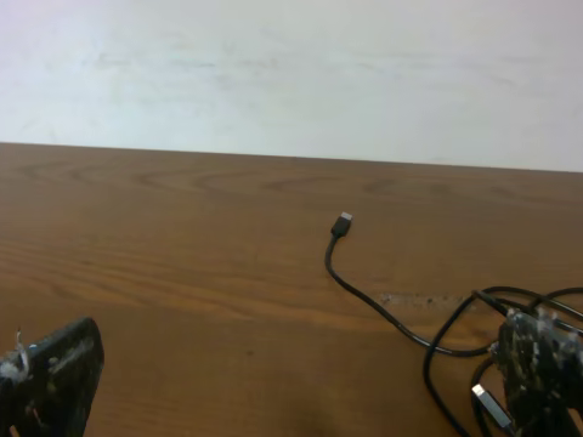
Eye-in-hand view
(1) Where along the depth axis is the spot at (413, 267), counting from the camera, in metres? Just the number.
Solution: 0.385
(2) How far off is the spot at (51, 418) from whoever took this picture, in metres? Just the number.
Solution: 0.082
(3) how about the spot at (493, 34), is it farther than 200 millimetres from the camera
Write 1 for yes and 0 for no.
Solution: 1
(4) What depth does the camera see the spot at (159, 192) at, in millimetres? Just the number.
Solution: 528
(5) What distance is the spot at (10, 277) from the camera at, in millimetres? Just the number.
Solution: 386
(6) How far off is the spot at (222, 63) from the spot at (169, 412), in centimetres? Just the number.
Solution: 46.0
